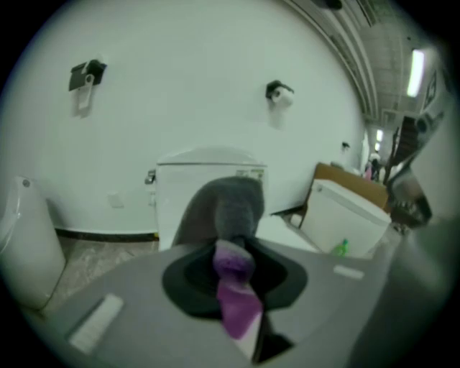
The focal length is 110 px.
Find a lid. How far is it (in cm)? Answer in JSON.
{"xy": [211, 155], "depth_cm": 30.1}
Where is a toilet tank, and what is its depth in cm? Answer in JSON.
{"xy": [182, 172], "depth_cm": 27.5}
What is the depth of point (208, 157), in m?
0.30
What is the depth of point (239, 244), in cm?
9.0
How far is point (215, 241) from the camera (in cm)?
9.5
